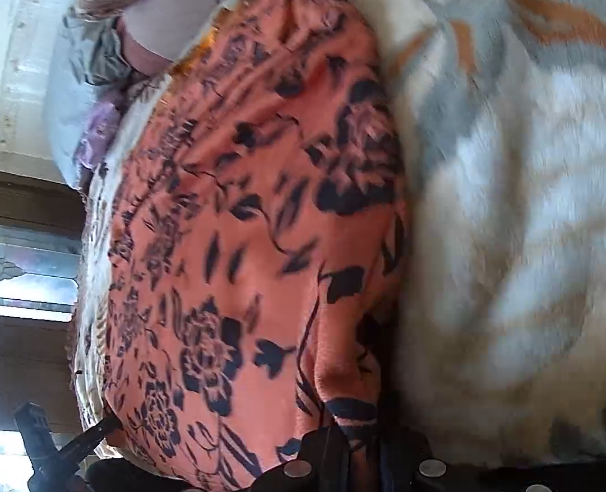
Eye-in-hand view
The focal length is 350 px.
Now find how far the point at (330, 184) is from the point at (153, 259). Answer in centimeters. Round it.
22 cm

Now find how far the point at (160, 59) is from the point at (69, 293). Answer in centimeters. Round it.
101 cm

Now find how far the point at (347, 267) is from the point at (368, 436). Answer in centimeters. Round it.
5 cm

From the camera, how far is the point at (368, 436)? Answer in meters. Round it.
It's roughly 0.08 m from the lens.

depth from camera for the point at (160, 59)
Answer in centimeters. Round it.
Depth: 65 cm.

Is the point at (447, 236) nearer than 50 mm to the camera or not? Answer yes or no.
No.

